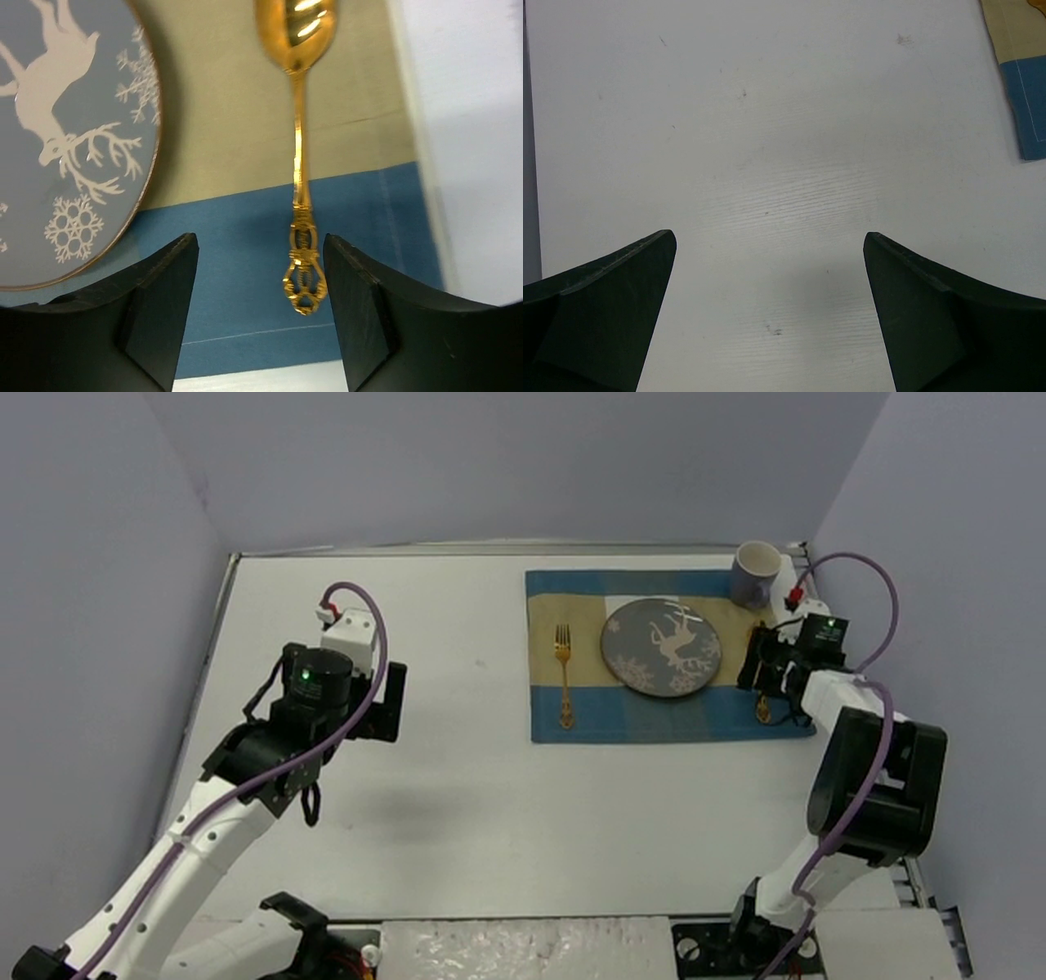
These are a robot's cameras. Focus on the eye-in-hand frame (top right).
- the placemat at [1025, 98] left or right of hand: right
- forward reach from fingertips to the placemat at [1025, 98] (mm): 212
